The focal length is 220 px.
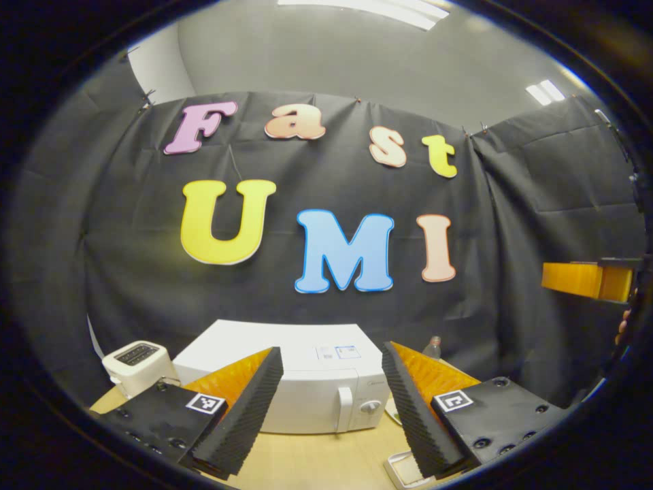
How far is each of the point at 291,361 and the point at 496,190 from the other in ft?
3.965

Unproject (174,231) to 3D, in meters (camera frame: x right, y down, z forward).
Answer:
(-0.520, -0.055, 0.613)

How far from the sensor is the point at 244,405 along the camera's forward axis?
67 millimetres

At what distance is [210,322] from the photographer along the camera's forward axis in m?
0.603

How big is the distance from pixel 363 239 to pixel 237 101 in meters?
0.911

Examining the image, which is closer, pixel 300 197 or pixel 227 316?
pixel 227 316

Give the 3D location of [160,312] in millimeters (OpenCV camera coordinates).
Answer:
(-577, 258, 555)

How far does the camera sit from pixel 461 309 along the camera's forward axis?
766 millimetres

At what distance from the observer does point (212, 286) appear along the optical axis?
62.7cm

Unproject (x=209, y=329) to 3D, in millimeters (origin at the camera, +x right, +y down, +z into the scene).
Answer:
(-310, 252, 475)

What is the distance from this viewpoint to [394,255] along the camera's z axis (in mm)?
783

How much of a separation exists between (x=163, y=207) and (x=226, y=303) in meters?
0.451

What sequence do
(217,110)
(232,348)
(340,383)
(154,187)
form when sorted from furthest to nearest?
(217,110) → (154,187) → (232,348) → (340,383)

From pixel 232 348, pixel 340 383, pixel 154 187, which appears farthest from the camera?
pixel 154 187

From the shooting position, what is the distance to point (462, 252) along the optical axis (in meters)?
0.835

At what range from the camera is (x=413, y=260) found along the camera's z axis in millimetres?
796

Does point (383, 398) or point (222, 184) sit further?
point (222, 184)

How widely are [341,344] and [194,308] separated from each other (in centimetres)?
49.7

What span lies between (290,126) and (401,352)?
36.40 inches

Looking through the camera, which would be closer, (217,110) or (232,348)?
(232,348)

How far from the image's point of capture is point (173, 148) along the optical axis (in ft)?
2.122

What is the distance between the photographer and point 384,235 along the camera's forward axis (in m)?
0.784

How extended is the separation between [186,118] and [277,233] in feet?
2.511
